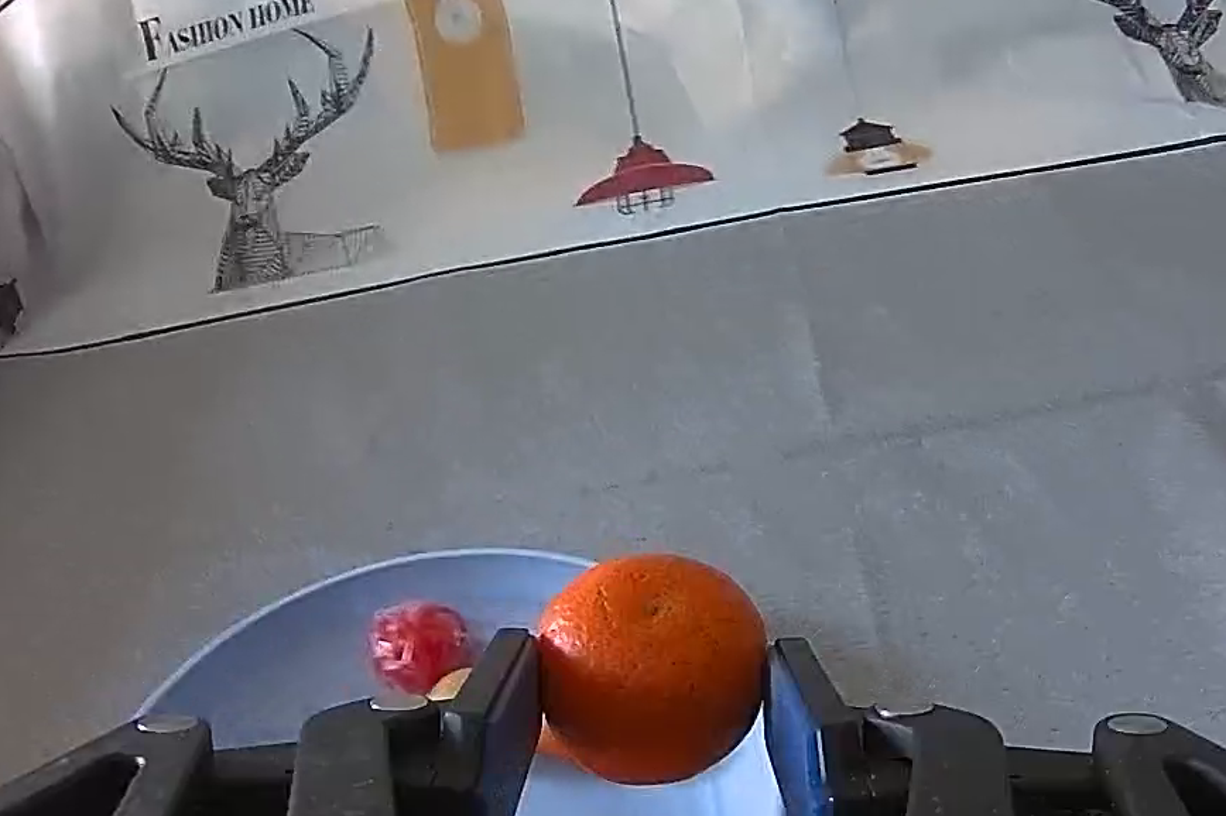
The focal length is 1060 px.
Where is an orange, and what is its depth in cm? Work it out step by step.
Pixel: (651, 645)
Opposite edges: (649, 555), (649, 782)
Size in pixels = 782 - 555 = 227 px
True size ≈ 3.0 cm
Distance = focal length · true size / size in pixels = 1060 · 3.0 / 227 = 14.0 cm
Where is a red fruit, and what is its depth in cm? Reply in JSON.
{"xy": [417, 645], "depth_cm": 30.2}
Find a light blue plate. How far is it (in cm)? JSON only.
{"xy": [283, 664], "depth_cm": 31.7}
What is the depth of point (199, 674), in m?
0.305
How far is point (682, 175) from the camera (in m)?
0.604
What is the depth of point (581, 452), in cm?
41.3
